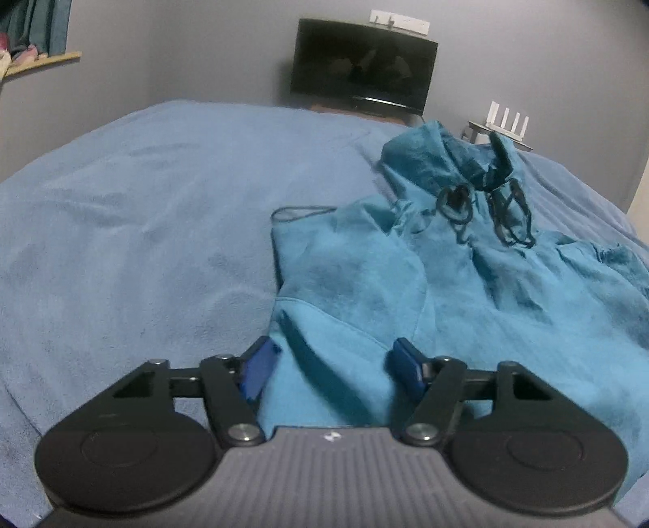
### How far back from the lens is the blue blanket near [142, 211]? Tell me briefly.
Depth: 11.2in.

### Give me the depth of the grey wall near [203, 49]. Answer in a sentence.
It's 57.8in away.

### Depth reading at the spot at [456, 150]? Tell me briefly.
Approximately 16.6in.

